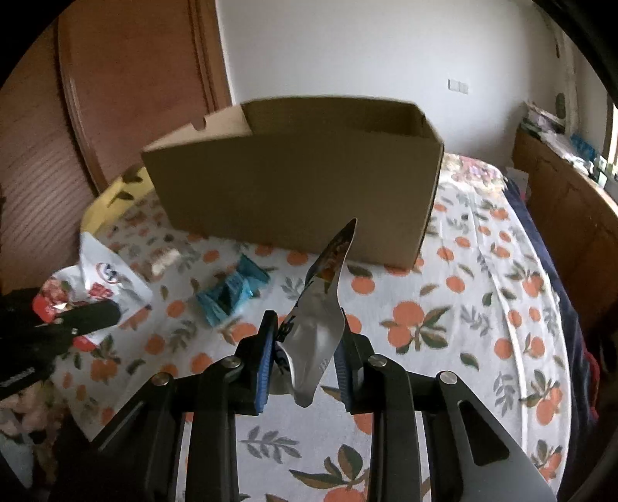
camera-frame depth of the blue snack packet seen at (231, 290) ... 193 mm.
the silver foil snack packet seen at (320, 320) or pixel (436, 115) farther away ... Pixel (436, 115).
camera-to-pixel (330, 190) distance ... 176 mm.
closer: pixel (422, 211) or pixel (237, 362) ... Pixel (237, 362).
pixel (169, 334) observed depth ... 179 mm.
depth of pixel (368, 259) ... 216 mm.
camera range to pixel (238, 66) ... 1554 mm.
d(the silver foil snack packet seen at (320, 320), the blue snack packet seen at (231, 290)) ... 120 mm.
